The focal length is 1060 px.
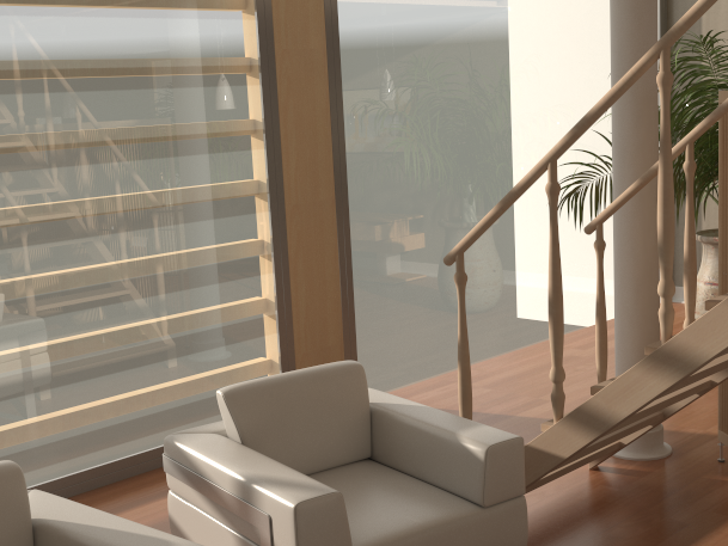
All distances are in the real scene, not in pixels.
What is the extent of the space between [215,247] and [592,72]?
136 inches

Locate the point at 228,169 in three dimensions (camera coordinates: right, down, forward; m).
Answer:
(-0.67, -0.51, 5.24)

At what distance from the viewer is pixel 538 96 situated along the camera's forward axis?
7.01 metres

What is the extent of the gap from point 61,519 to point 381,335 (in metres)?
3.33

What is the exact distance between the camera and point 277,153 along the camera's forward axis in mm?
5452

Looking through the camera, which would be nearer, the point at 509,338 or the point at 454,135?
the point at 454,135

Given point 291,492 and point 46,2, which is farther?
point 46,2

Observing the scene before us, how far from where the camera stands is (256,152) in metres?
5.35

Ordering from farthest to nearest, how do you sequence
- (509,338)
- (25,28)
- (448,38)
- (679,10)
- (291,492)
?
(679,10)
(509,338)
(448,38)
(25,28)
(291,492)

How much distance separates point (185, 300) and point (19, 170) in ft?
3.43

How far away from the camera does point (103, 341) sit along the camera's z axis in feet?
15.8

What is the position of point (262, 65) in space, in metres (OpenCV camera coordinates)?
(-0.51, -1.05, 5.34)

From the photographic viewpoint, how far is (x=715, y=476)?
4.59 metres

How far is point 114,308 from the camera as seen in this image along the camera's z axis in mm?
4837

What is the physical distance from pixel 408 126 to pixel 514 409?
1735mm

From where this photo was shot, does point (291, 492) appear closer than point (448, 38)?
Yes

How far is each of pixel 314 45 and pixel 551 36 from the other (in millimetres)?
2148

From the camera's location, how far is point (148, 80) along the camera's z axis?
4877mm

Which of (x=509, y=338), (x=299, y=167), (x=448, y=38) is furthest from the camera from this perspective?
(x=509, y=338)

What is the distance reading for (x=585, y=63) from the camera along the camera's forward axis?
290 inches

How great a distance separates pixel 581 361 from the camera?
665cm

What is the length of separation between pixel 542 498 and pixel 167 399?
1839mm

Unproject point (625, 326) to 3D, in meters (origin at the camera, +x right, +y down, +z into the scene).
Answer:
(1.18, 0.24, 4.80)
